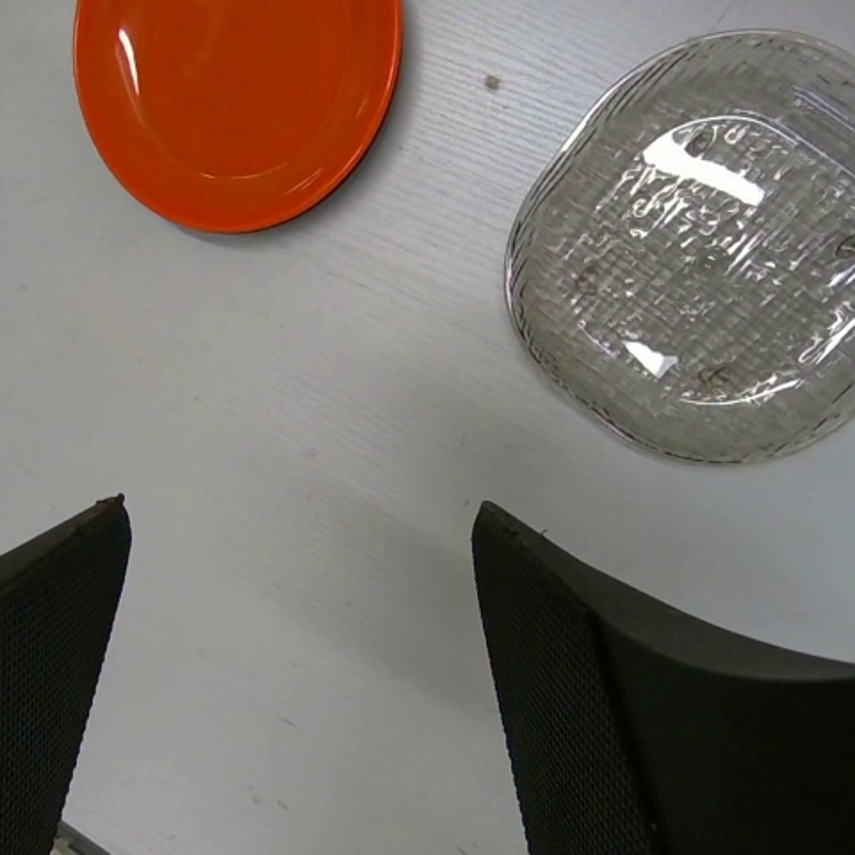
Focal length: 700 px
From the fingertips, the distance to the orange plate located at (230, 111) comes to 0.237 meters.
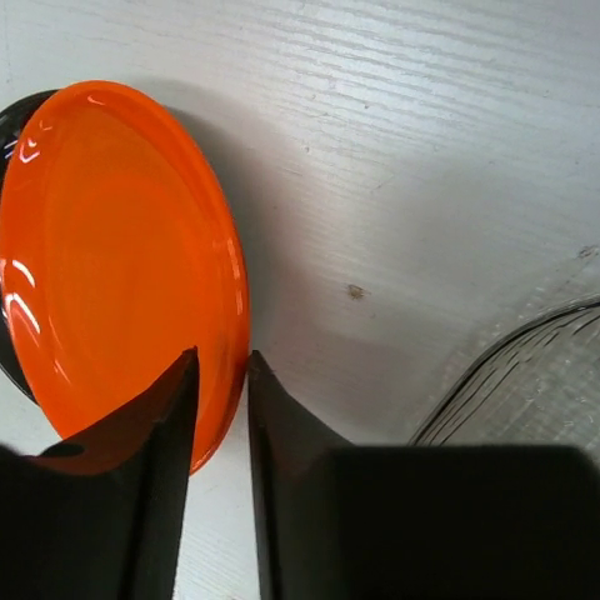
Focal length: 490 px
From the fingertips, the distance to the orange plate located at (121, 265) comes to 0.078 meters.
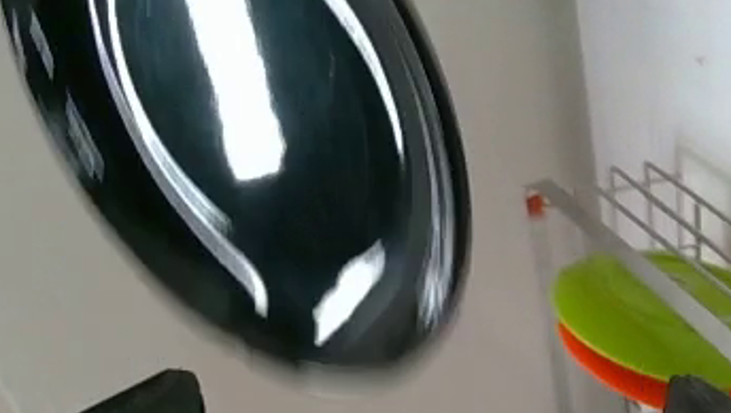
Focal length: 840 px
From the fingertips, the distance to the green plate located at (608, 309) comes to 0.355 meters.
